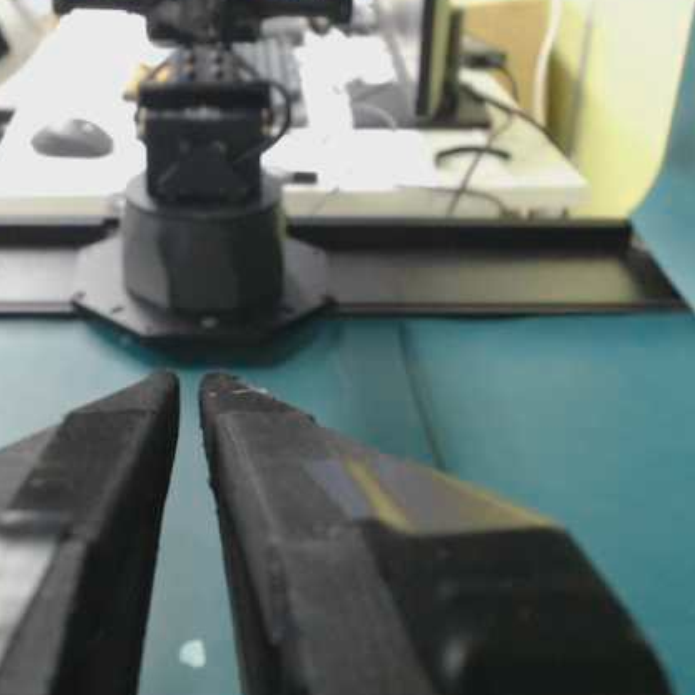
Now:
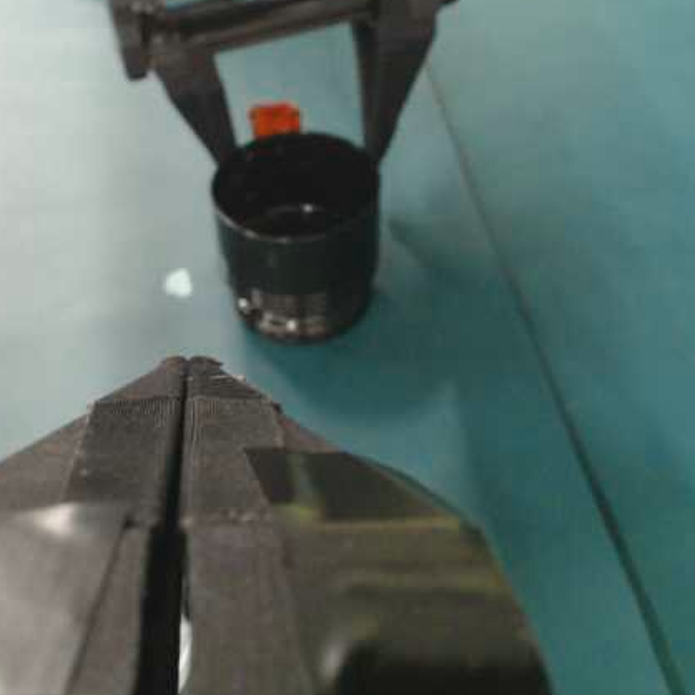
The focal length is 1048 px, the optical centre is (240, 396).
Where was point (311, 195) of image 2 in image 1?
hidden
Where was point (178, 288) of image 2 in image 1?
[193, 656]
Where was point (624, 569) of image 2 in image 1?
out of view
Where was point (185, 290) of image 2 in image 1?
[199, 660]
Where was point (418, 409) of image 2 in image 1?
out of view
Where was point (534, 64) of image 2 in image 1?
[543, 483]
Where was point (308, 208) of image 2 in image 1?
hidden
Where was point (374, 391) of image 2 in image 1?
out of view
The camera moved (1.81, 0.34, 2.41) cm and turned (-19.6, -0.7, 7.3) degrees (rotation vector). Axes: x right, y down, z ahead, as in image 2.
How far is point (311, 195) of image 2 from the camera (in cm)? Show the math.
Match in image 1: hidden, so can't triangulate
Depth by eye ≈ 48.4 cm
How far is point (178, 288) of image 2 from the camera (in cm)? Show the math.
Match in image 1: (193, 656)
Lens distortion: small
Without the rotation = (193, 656) rotated by (19.6, 0.7, -7.3) degrees = (217, 296)
Shift in x = 217 - 178 = 39 px
Pixels from centre = 217 - 240 = -23 px
Depth = (focal length × move right - pixels from centre × move ahead) / shift = (1048 × 1.81 - (-23) × 2.41) / 39 = (1896.88 - (-55.43)) / 39 = 1952.31 / 39 = 50.1 cm
